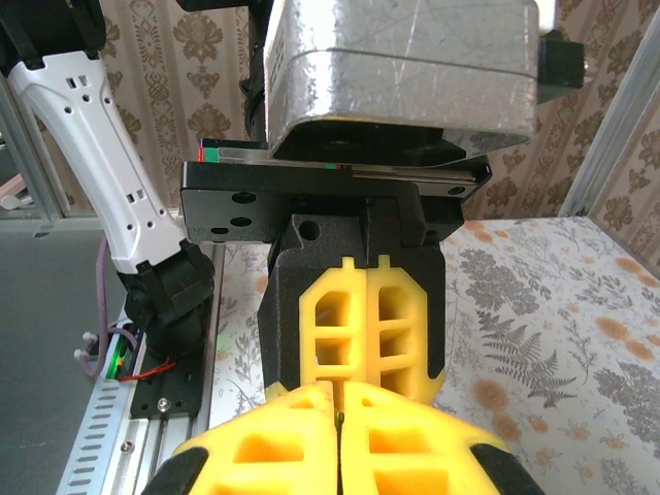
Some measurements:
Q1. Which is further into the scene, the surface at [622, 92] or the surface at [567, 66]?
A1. the surface at [622, 92]

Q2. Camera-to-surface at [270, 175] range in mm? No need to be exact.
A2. 112 mm

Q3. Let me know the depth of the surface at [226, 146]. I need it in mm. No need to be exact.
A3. 121 mm

